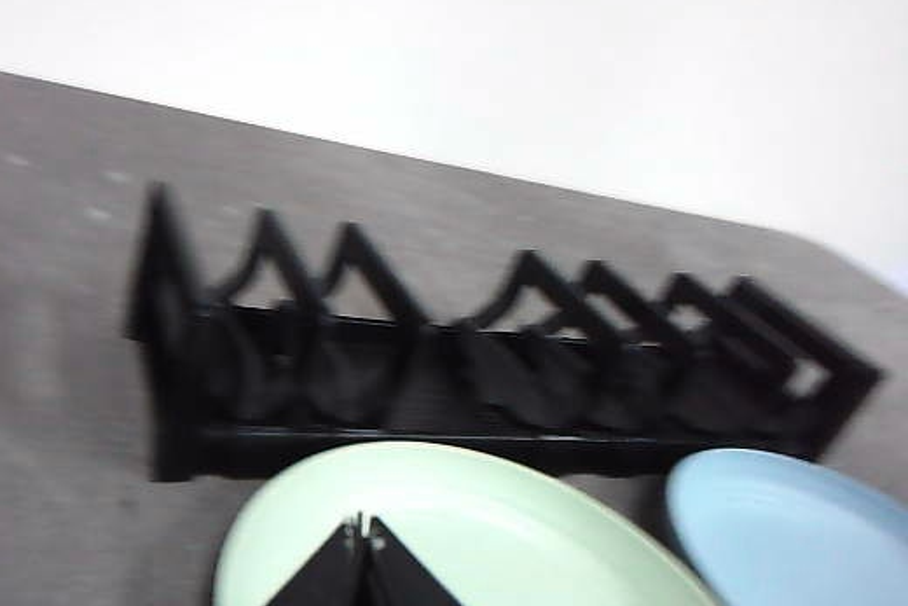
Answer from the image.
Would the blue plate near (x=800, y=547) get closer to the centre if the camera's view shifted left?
No

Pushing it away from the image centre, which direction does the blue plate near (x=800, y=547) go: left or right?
Right

